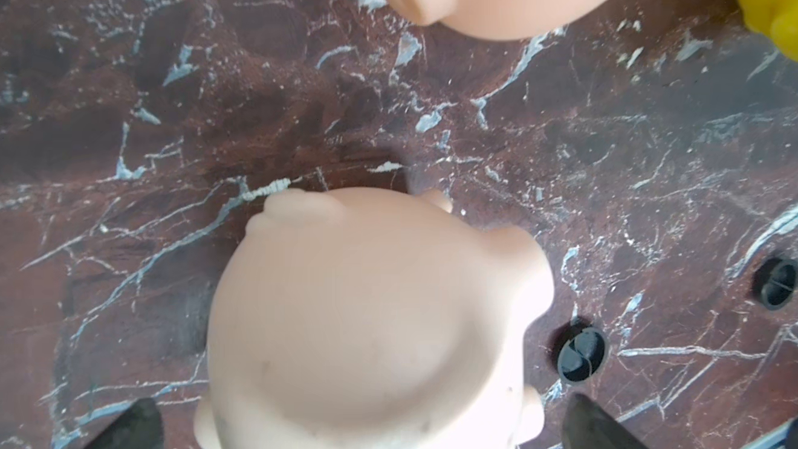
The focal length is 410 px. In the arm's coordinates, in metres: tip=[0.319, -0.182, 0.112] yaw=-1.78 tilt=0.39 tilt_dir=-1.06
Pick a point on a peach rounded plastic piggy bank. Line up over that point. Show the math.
Peach rounded plastic piggy bank: pixel (368, 412)
Where the gripper would land: (360, 413)
Gap right in the picture ~ 0.001 m
Gap up in the picture ~ 0.002 m
Picture right, in the arm's axes = (cos(yaw), sin(yaw)) = (cos(-1.78), sin(-1.78)) = (-0.208, -0.978)
Picture up, in the arm's axes = (-sin(yaw), cos(yaw)) = (0.978, -0.208)
Move = gap right * picture right + gap up * picture up = 0.001 * (-0.208, -0.978) + 0.002 * (0.978, -0.208) = (0.002, -0.001) m
Goal = tip + move = (0.319, -0.182) + (0.002, -0.001) = (0.321, -0.183) m
Distance to move = sqrt(0.002**2 + (-0.001)**2) = 0.002 m
Already lined up (within 0.02 m)? 0.002 < 0.02, so yes
